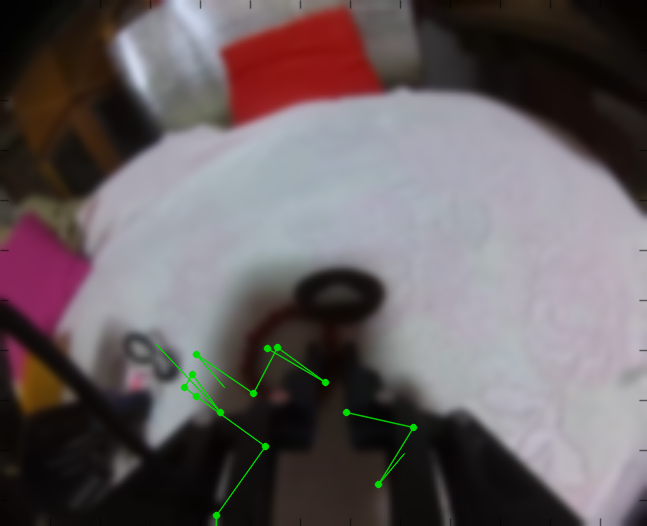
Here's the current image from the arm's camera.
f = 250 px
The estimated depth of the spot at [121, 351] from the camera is 7.3 in.
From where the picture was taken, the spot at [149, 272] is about 9.2 in away.
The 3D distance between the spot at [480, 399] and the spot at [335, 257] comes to 5.0 in.
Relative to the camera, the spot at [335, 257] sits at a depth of 6.7 in.
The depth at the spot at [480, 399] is 3.9 in.
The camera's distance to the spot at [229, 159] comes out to 13.8 in.
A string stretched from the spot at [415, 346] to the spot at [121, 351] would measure 10.6 in.
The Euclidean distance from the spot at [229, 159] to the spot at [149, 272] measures 9.1 in.
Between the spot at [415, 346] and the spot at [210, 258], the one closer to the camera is the spot at [415, 346].
